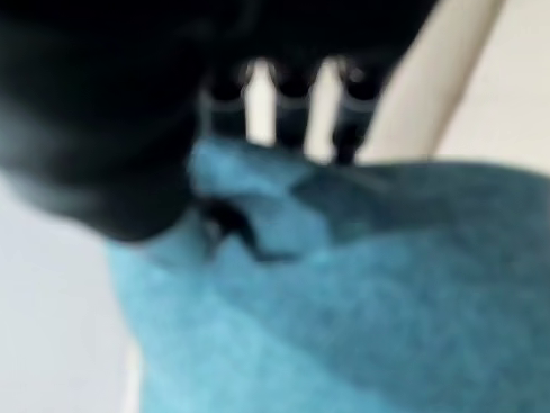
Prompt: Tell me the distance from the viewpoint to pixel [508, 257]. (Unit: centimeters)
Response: 8.5

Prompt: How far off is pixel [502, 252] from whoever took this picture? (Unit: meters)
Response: 0.085

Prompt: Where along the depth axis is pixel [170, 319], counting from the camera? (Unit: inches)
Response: 3.5

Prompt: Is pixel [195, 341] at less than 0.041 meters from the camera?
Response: No

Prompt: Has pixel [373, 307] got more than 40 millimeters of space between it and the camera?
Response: Yes

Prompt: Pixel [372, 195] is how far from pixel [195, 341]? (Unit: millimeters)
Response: 59

